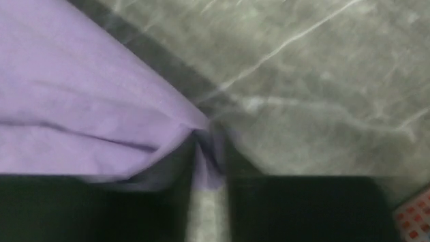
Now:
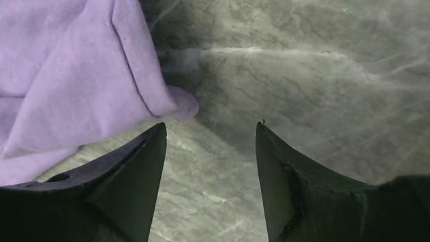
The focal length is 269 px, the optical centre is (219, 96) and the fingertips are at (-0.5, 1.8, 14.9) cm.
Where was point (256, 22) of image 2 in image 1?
[298, 86]
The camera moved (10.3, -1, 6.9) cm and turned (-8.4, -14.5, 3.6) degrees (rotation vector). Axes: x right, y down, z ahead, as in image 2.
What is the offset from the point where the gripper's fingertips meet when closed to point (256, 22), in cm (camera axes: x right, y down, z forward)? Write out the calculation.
Match in image 1: (298, 86)
Lens distortion: small
With the camera's turn undone = (298, 86) rotated by (8.4, 14.5, -3.6) degrees = (380, 34)
Parallax in x = 380 - 256 = 124 px
Pixels from centre = 380 - 219 = 161 px
Depth = (focal length · move right - pixels from centre · move ahead) / parallax = (269 · 10.3 - 161 · 6.9) / 124 = (2770.7 - 1110.9) / 124 = 1659.8 / 124 = 13.4 cm
Right of the camera = (x - centre x) · depth / focal length = (256 - 219) · 13.4 / 269 = 1.8 cm
Down from the camera = (y - centre y) · depth / focal length = (22 - 96) · 13.4 / 269 = -3.7 cm
Offset = (right, down, depth) - fingertips = (1.8, -3.7, 13.4) - (-0.5, 1.8, 14.9) = (2.3, -5.5, -1.5) cm
Between the fingers? no
